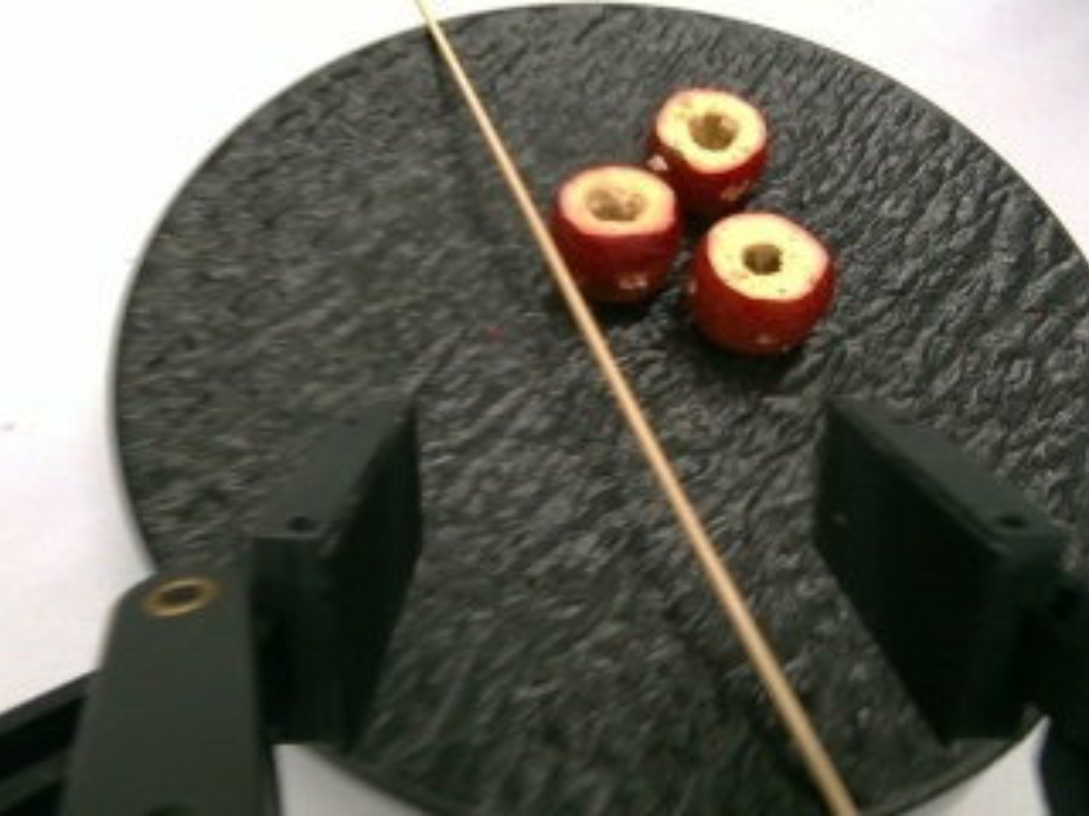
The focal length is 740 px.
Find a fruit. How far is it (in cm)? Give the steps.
Position in the image: (764, 266)
Endpoints: (689, 282), (832, 282)
Size in the image = 832 − 689 = 143 px
Real size ≈ 2.9 cm
Distance from the camera = focal length × real size ÷ size in the image = 740 × 2.9 ÷ 143 = 15.0 cm
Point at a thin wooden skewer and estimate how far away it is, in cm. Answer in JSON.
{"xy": [767, 668], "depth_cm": 12.0}
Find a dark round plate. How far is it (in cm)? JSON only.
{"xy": [342, 287], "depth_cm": 16.4}
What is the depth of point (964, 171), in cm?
18.1
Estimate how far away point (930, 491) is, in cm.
7.5
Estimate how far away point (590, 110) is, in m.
0.198
